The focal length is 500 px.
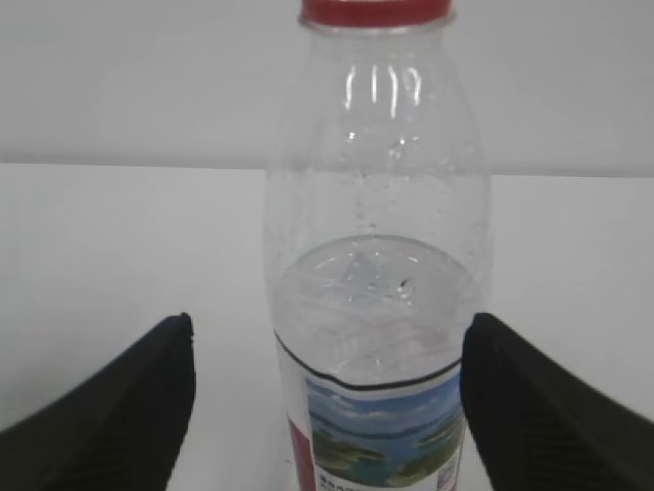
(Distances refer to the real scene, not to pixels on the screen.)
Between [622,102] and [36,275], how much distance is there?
467mm

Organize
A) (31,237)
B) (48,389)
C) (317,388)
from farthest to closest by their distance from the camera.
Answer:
(31,237) → (48,389) → (317,388)

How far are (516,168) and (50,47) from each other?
0.420 meters

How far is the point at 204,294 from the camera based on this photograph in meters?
0.337

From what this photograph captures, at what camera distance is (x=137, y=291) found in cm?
34.4

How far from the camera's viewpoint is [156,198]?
439 mm

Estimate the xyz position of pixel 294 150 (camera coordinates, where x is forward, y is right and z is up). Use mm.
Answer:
(464, -32, 71)

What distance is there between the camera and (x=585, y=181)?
0.420 metres

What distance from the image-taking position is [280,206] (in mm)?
414

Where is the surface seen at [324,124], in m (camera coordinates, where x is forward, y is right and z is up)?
(0.444, -0.004, 0.091)

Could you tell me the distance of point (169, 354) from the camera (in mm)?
100

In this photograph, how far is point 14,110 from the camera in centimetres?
48.0

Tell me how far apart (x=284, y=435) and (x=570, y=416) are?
0.198m

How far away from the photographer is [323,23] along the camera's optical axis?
397 millimetres

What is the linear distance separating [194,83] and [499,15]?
10.03 inches

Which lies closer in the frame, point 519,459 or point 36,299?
point 519,459

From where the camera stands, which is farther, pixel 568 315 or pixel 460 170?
pixel 460 170

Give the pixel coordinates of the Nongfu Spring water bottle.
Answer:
(373, 256)
